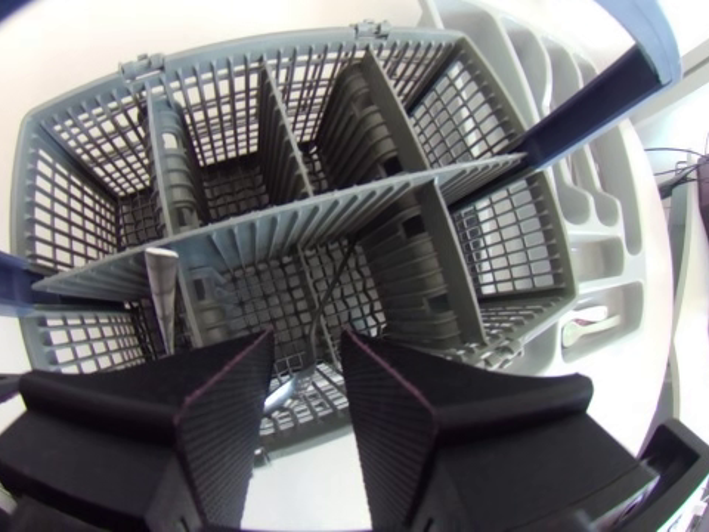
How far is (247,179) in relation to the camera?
0.711 ft

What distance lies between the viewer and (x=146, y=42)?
0.21 meters

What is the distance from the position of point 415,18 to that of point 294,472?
17.29 inches

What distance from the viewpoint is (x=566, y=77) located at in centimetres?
29.4

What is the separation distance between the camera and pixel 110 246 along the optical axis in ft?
0.58

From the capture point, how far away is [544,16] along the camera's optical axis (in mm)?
402

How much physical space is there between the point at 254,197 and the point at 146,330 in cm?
11.5

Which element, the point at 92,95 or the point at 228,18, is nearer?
the point at 92,95

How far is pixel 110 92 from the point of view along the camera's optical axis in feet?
0.34

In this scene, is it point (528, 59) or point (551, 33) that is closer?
point (528, 59)

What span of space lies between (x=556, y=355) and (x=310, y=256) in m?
0.21

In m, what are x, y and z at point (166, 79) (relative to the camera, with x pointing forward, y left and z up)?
(0.115, 0.082, 0.083)

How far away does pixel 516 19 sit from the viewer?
0.865 ft

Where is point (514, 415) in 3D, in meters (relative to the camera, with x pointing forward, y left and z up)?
(0.043, -0.025, -0.023)

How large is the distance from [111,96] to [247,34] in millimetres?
183

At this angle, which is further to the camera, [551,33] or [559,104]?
[551,33]

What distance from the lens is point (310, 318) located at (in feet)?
0.70
